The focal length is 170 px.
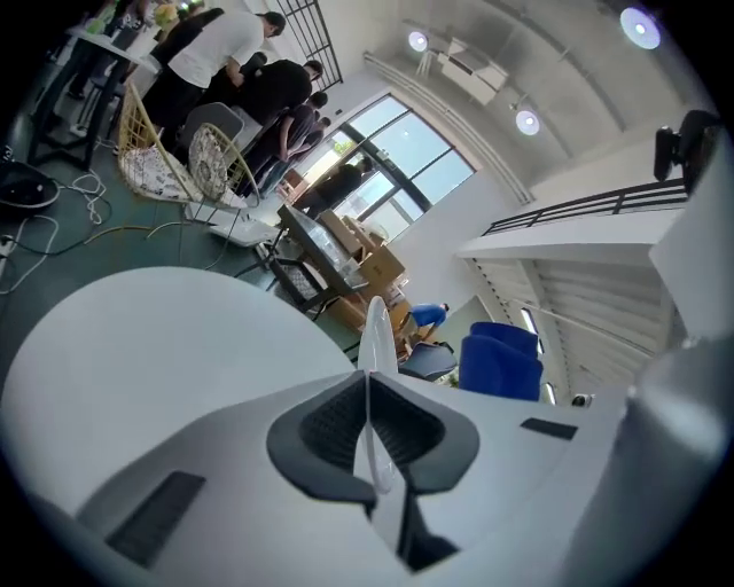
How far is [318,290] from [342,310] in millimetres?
802

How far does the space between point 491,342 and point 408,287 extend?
4062mm

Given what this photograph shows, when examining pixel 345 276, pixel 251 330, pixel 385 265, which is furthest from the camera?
pixel 385 265

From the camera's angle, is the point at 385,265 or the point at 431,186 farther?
the point at 431,186

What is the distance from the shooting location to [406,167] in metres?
3.91

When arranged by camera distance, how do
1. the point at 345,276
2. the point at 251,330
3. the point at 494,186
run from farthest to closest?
the point at 494,186
the point at 345,276
the point at 251,330

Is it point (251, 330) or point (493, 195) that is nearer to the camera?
point (251, 330)

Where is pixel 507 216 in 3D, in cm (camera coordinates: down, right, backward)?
(-189.6, 364.4, -350.6)

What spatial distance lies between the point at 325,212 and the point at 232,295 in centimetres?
265.9

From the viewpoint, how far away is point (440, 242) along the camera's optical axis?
12.701ft

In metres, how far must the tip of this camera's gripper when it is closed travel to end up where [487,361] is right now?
0.11

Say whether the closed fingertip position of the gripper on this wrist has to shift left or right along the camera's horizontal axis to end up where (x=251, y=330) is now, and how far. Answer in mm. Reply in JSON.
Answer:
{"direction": "left", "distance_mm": 175}

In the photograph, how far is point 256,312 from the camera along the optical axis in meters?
0.26

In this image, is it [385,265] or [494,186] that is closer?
[385,265]

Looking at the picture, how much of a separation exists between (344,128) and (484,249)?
15.906 feet

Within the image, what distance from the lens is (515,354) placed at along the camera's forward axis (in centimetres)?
12.1

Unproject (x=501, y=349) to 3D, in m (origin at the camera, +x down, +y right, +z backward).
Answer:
(0.053, 0.122, -0.127)

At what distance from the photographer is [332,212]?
254.6cm

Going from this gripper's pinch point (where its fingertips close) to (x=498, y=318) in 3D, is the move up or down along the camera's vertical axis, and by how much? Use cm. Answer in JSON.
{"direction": "down", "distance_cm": 70.8}

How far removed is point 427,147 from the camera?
12.257 feet

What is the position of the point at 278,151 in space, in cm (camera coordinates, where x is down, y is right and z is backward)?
(-151.6, -95.4, -148.1)

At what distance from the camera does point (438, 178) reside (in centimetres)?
384.7

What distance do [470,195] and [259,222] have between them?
14.890ft

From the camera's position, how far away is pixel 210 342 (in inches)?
6.24

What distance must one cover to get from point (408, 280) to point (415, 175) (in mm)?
2734

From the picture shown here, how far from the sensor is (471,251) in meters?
3.12

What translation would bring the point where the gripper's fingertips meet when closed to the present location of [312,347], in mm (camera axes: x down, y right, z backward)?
(61, -111, -211)
